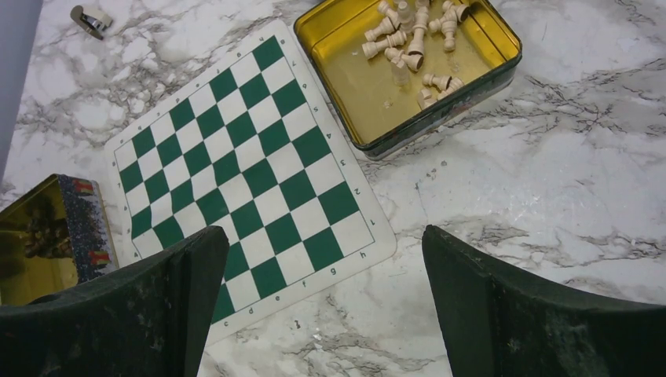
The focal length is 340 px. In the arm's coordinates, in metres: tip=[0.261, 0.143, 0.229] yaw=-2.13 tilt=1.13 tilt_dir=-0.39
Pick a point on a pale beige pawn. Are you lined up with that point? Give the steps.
Pale beige pawn: pixel (396, 39)
Going straight down, the gripper lands at: (401, 253)
Offset right in the image ≈ 0.010 m
Offset up in the image ≈ 0.227 m
Image right, in the arm's axes = (cos(yaw), sin(yaw)) = (cos(-2.13), sin(-2.13)) = (-0.531, -0.848)
Image up, in the arm's axes = (-sin(yaw), cos(yaw)) = (0.848, -0.531)
Move = offset right × image right + offset up × image up = 0.010 × (-0.531, -0.848) + 0.227 × (0.848, -0.531) = (0.187, -0.129) m
Target = tip + move = (0.261, 0.143) + (0.187, -0.129) = (0.448, 0.014) m
Distance to move = √(0.187² + (-0.129)²) = 0.227 m
Lined up (within 0.02 m)? 0.227 ≥ 0.02, so no
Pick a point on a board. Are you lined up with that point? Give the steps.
Board: pixel (232, 160)
Going straight down, the gripper lands at: (401, 253)
Offset right in the image ≈ -0.205 m
Offset up in the image ≈ 0.120 m
Image right, in the arm's axes = (cos(yaw), sin(yaw)) = (cos(-2.13), sin(-2.13)) = (-0.531, -0.848)
Image up, in the arm's axes = (-sin(yaw), cos(yaw)) = (0.848, -0.531)
Move = offset right × image right + offset up × image up = -0.205 × (-0.531, -0.848) + 0.120 × (0.848, -0.531) = (0.211, 0.110) m
Target = tip + move = (0.261, 0.143) + (0.211, 0.110) = (0.472, 0.253) m
Distance to move = √(0.211² + 0.110²) = 0.238 m
Lined up (within 0.02 m)? 0.238 ≥ 0.02, so no
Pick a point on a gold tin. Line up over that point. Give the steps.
Gold tin: pixel (385, 119)
Going straight down, the gripper lands at: (401, 253)
Offset right in the image ≈ -0.009 m
Offset up in the image ≈ 0.143 m
Image right, in the arm's axes = (cos(yaw), sin(yaw)) = (cos(-2.13), sin(-2.13)) = (-0.531, -0.848)
Image up, in the arm's axes = (-sin(yaw), cos(yaw)) = (0.848, -0.531)
Move = offset right × image right + offset up × image up = -0.009 × (-0.531, -0.848) + 0.143 × (0.848, -0.531) = (0.126, -0.068) m
Target = tip + move = (0.261, 0.143) + (0.126, -0.068) = (0.387, 0.075) m
Distance to move = √(0.126² + (-0.068)²) = 0.143 m
Lined up before the move (within 0.02 m)? 0.143 ≥ 0.02, so no
